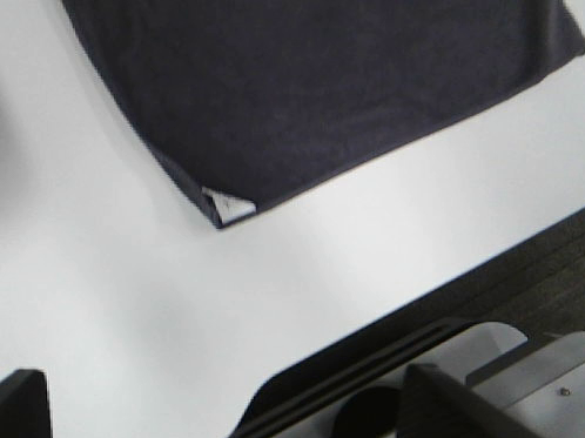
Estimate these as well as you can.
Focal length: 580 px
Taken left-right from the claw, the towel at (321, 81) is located 7.4 cm to the right.
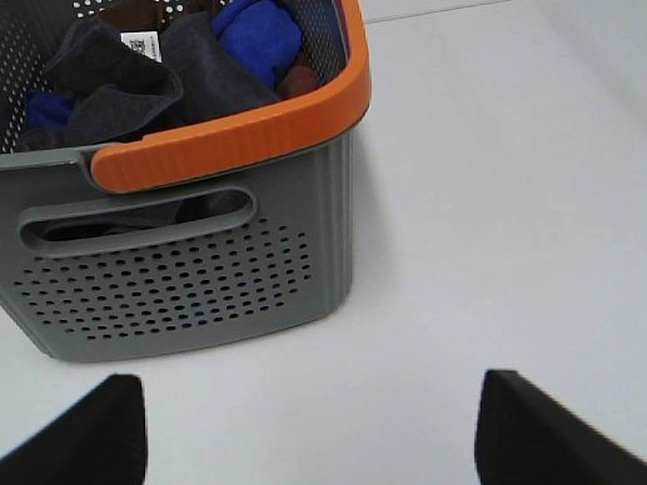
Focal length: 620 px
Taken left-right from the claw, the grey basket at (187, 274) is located 6.8 cm to the left.
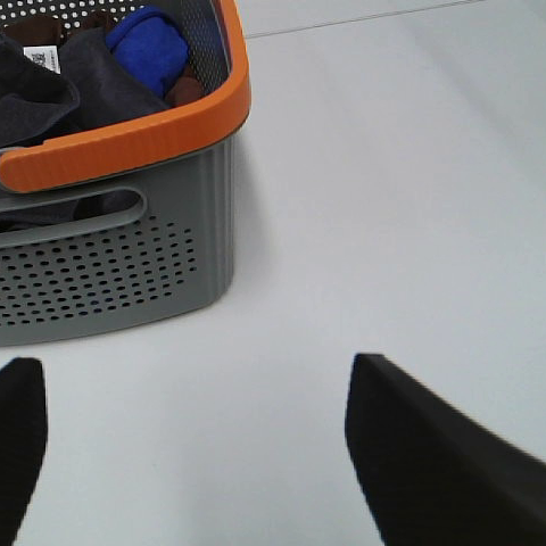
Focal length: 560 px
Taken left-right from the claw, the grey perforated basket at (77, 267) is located 7.1 cm to the left.
